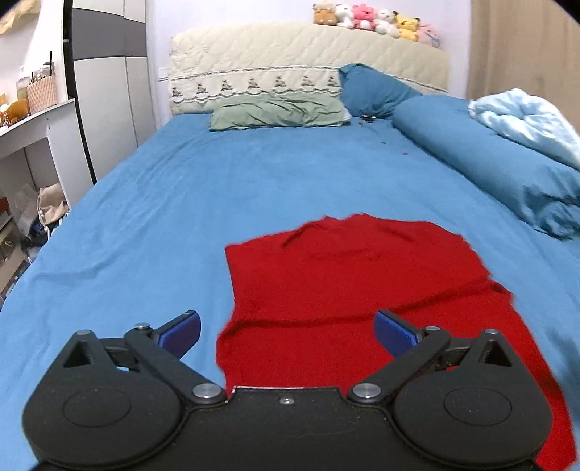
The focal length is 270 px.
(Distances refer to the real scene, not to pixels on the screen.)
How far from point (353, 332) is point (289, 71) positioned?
1.483 metres

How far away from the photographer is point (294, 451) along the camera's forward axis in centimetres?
4.3

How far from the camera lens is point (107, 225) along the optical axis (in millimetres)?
475

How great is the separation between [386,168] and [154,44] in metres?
1.658

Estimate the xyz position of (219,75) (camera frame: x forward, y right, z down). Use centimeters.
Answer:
(126.5, -39.5, -100.8)

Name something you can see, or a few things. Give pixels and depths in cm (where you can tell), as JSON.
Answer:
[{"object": "rolled blue duvet", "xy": [489, 163], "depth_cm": 55.5}, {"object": "pale blue blanket", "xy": [526, 120]}, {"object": "headboard", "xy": [290, 62], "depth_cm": 125.2}, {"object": "small red knit garment", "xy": [355, 283], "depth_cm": 36.4}, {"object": "desk", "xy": [33, 123]}, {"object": "blue pillow", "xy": [373, 91], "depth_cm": 121.8}]

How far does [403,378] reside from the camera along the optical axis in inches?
2.55

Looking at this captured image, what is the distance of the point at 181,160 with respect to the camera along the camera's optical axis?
77.0cm

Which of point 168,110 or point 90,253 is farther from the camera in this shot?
point 168,110

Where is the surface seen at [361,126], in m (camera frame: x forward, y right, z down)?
(1.127, 0.342, -0.585)

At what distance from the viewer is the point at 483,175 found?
582 mm

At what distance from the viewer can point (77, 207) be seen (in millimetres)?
521

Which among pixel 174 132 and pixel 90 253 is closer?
pixel 90 253

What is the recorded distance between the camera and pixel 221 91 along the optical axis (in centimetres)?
131.6

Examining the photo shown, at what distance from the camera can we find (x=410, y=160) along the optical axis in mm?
791

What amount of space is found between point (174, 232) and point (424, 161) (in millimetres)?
787

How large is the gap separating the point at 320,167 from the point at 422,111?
1.888 feet
